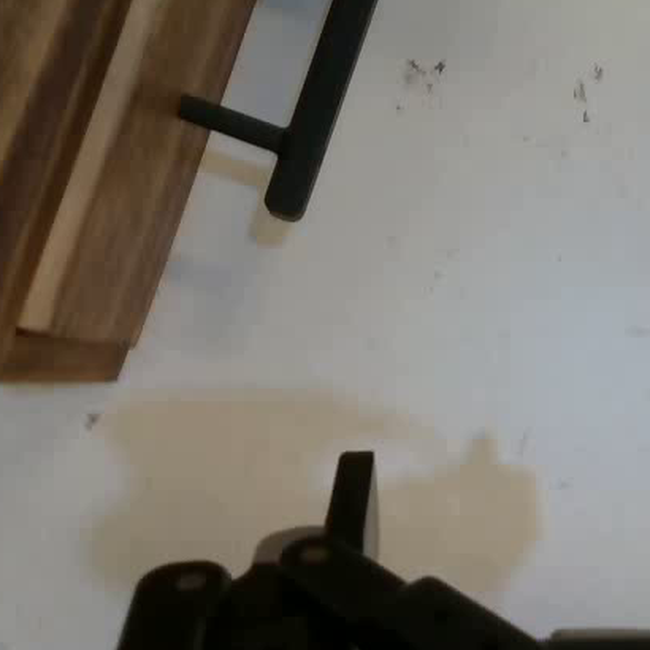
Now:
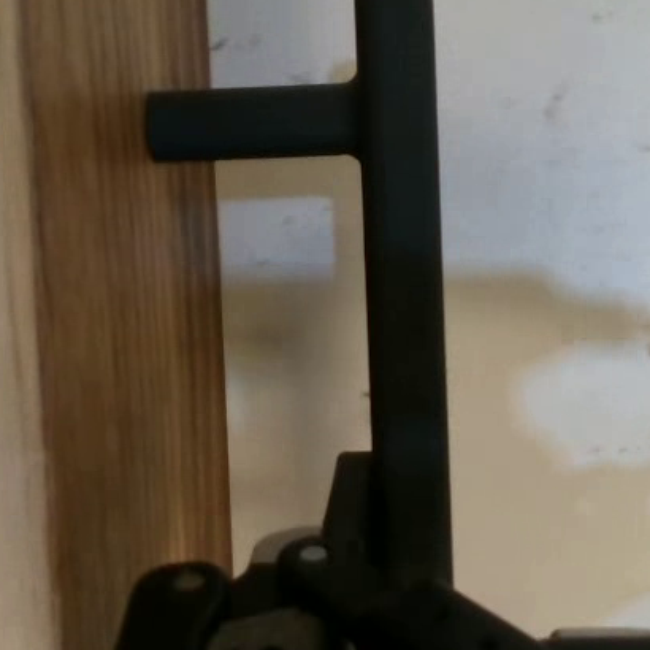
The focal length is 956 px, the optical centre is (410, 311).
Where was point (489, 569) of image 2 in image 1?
[441, 184]
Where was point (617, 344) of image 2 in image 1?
[557, 84]
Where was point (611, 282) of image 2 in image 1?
[566, 50]
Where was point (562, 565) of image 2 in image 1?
[482, 195]
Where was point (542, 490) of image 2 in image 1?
[487, 151]
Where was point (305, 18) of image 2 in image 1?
out of view
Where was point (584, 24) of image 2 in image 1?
out of view
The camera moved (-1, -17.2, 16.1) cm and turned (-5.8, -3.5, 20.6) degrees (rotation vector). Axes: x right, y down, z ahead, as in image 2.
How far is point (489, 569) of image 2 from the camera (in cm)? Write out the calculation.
In image 1: (441, 184)
Lens distortion: small
Corrected for the turn = (441, 184) rotated by (5.8, 3.5, -20.6) degrees = (434, 72)
Shift in y = 72 − 569 = -497 px
Pixels from centre = 72 − 311 = -239 px
Depth = (focal length × move down − pixels from centre × move ahead) ÷ shift = (956 × (-17.2) − (-239) × 16.1) ÷ (-497) = (-16443.2 − (-3847.9)) ÷ (-497) = -12595.3 ÷ (-497) = 25.3 cm
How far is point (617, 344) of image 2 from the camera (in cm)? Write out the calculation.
In image 1: (557, 84)
Lens distortion: small
Corrected for the turn = (557, 84) rotated by (5.8, 3.5, -20.6) degrees = (511, -72)
Shift in y = -72 − 344 = -416 px
Pixels from centre = -72 − 311 = -383 px
Depth = (focal length × move down − pixels from centre × move ahead) ÷ shift = (956 × (-17.2) − (-383) × 16.1) ÷ (-416) = (-16443.2 − (-6166.3)) ÷ (-416) = -10276.9 ÷ (-416) = 24.7 cm
